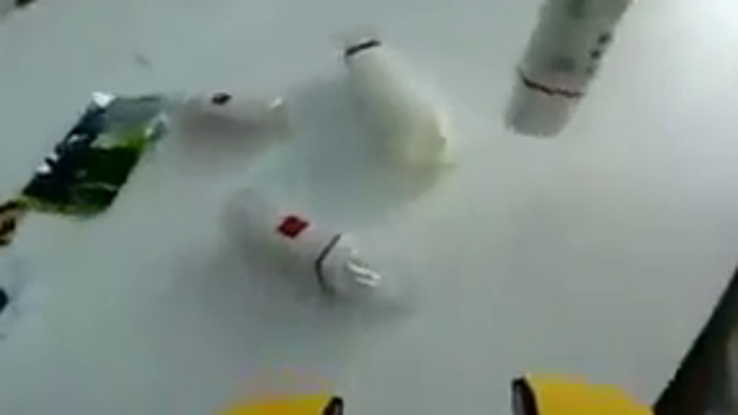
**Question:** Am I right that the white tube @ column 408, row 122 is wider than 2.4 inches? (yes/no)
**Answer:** no

